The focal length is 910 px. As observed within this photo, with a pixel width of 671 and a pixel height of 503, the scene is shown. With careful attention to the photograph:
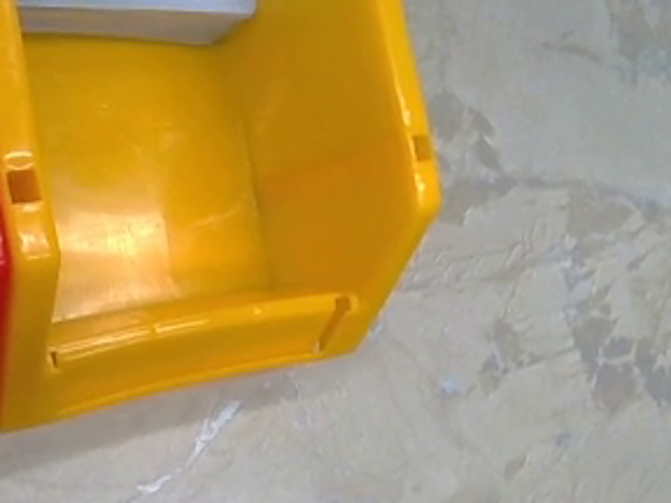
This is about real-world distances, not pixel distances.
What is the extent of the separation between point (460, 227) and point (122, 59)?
148 mm

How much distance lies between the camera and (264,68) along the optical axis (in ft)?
0.969

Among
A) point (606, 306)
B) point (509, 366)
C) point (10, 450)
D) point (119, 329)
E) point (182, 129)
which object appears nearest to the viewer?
point (119, 329)

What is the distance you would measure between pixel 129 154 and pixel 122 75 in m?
0.025

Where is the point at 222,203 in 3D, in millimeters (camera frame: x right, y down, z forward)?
(-38, -15, 304)

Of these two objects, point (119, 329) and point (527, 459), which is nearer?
point (119, 329)

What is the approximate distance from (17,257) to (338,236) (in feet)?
0.371

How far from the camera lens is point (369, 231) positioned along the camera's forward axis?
0.876 feet

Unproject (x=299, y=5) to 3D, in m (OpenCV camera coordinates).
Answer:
(-0.011, -0.071, 0.279)

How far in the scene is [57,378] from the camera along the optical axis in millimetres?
222

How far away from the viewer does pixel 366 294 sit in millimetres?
273

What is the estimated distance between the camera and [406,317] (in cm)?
34.7

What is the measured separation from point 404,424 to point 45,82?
6.91 inches

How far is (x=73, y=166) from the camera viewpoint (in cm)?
27.6

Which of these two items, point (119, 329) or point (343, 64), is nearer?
point (119, 329)

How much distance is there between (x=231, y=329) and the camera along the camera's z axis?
254 mm

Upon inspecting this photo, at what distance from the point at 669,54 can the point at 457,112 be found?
0.138 meters

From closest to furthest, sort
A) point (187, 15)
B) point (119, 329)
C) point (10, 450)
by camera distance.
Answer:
point (119, 329), point (10, 450), point (187, 15)

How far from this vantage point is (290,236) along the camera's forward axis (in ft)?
0.978

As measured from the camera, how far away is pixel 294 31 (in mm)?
281

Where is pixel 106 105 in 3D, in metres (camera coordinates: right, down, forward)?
(-0.072, -0.045, 0.285)

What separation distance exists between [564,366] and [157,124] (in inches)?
8.04
